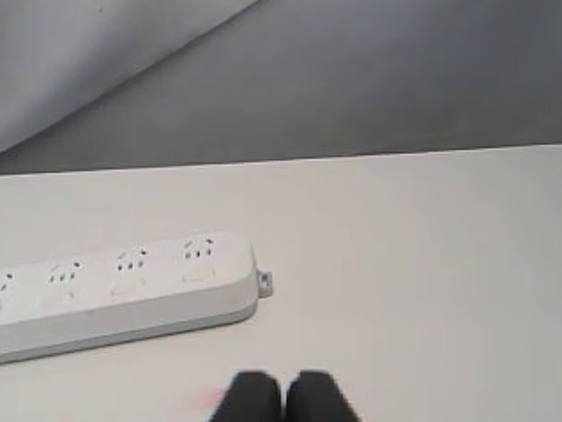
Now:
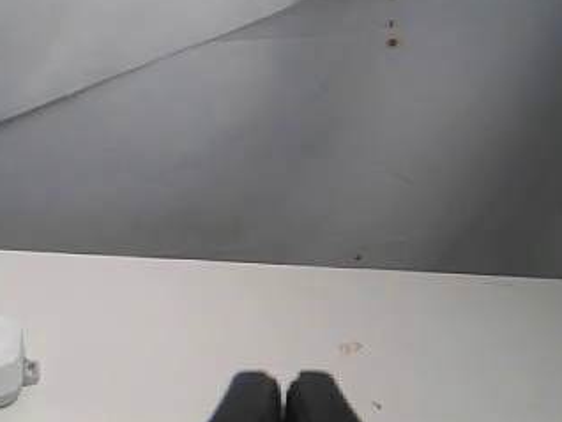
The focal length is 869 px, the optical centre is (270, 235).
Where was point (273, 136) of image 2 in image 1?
[484, 7]
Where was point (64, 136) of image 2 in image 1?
[265, 40]
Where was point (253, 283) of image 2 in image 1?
[481, 170]
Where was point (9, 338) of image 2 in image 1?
[240, 252]
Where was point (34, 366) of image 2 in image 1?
[267, 278]
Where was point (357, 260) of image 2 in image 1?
out of view
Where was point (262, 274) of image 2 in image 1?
[490, 160]
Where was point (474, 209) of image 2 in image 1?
out of view
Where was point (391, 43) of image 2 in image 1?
out of view
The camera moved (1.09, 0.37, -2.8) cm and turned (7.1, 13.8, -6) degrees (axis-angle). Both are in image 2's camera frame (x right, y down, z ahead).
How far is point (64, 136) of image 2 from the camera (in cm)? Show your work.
Match in image 1: (265, 40)
Lens distortion: small
Corrected for the turn = (265, 40) rotated by (-7.1, -13.8, 6) degrees = (69, 137)
Parallax in x = 69 - 64 = 5 px, too small to triangulate
Depth ≈ 100.2 cm
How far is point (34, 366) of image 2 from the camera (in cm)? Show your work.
Match in image 1: (267, 278)
Lens distortion: small
Corrected for the turn = (267, 278) rotated by (-7.1, -13.8, 6) degrees = (41, 379)
Parallax in y = 379 - 366 = 13 px
Pixels from centre = 379 - 235 = 144 px
Depth = (focal length * move down - pixels from centre * move ahead) / parallax = (869 * 0.37 - 144 * (-2.8)) / 13 = (321.53 - (-403.2)) / 13 = 724.73 / 13 = 55.7 cm
